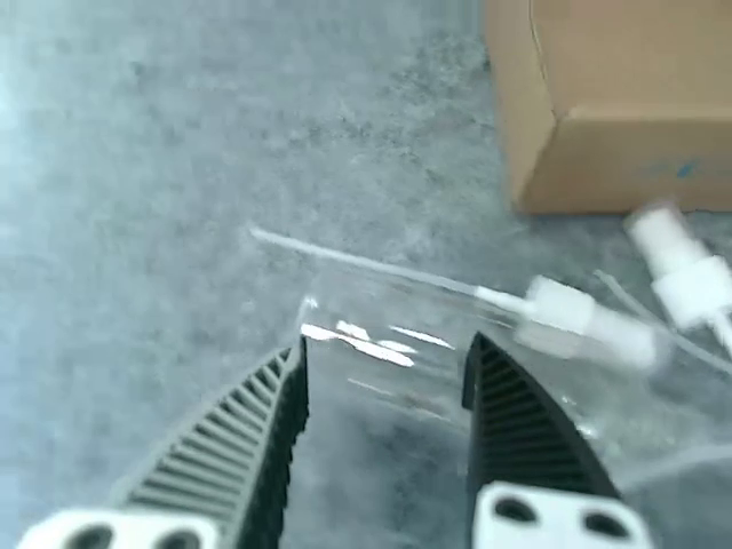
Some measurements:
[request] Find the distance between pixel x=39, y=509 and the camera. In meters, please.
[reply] The camera is 0.164 m from pixel x=39, y=509.
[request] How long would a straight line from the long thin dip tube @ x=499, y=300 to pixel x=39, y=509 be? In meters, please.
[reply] ~0.165 m
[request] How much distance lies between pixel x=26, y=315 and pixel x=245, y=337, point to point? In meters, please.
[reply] It comes to 0.081 m.
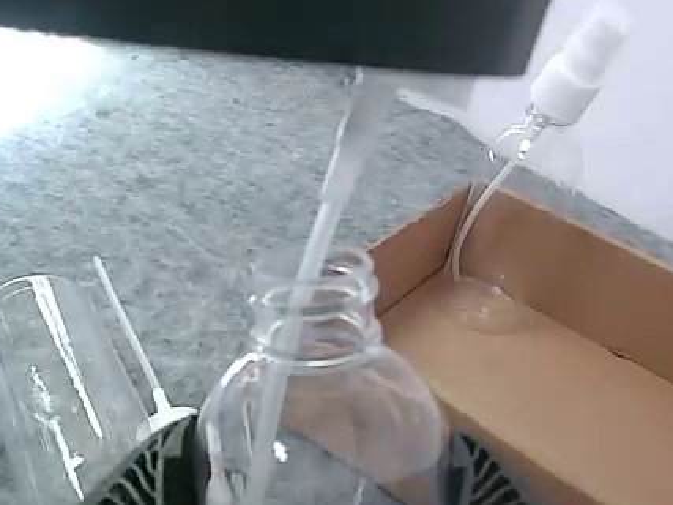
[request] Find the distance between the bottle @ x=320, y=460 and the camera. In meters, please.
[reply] The camera is 0.112 m from the bottle @ x=320, y=460.
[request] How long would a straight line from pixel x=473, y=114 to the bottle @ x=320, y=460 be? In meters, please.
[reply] ~0.500 m
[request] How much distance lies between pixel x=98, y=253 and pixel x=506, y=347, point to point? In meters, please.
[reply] It comes to 0.204 m.
